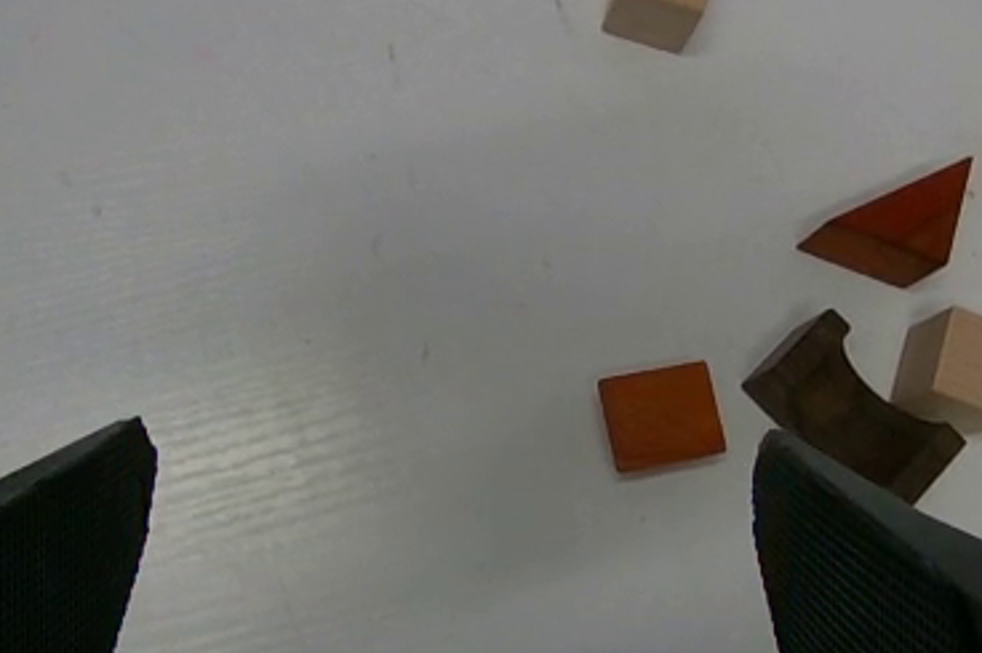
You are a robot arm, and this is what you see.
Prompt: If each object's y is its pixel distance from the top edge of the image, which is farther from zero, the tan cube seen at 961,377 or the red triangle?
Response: the tan cube

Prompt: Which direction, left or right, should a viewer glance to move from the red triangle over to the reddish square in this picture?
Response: left

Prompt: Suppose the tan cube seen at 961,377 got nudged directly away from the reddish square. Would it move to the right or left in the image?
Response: right

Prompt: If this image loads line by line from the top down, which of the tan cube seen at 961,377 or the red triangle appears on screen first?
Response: the red triangle

